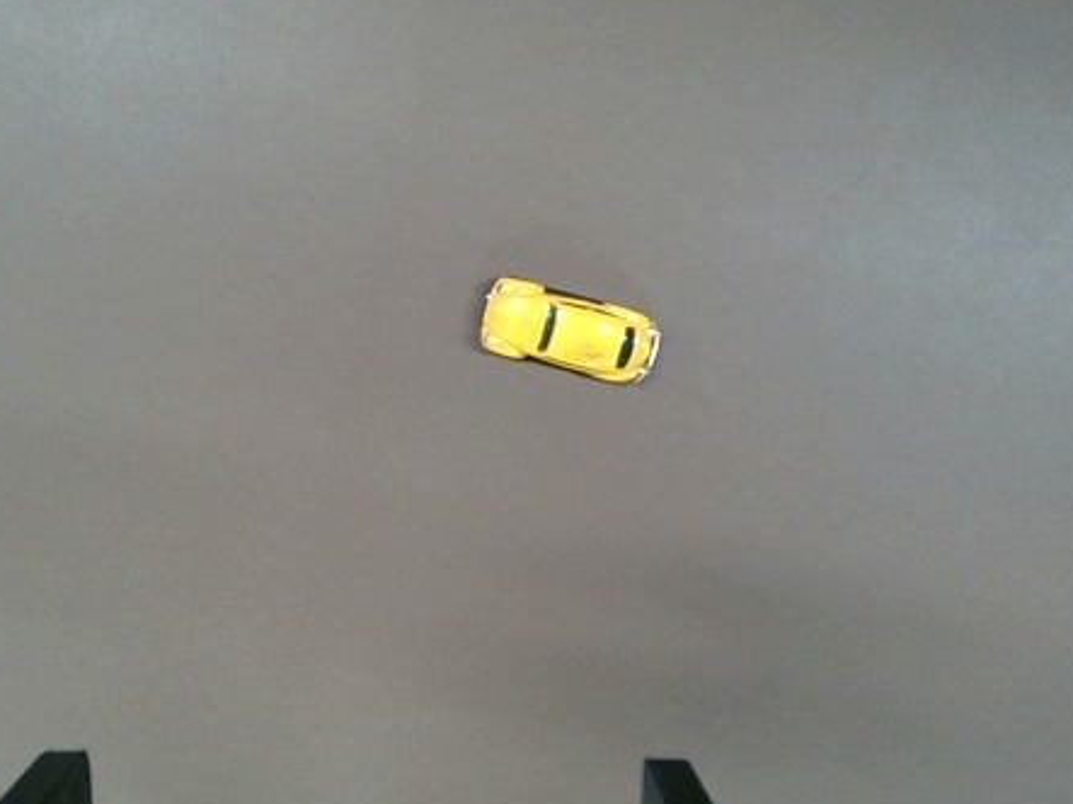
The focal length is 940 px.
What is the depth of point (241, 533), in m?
0.62
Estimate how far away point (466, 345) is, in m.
0.60
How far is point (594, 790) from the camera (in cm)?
66.3
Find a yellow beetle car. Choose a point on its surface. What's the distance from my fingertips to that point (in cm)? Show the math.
Where the fingertips would meet: at (375, 778), depth ≈ 16.4 cm
Yellow beetle car: at (594, 337), depth ≈ 56.4 cm
Forward = object depth - fingertip depth = 56.4 - 16.4 = 40.0 cm
Right of the fingertips ≈ 10.5 cm
Down from the fingertips ≈ -12.0 cm
Total distance = √(forward² + right² + down²) = √(40.0² + 10.5² + (-12.0)²) = 43.1 cm
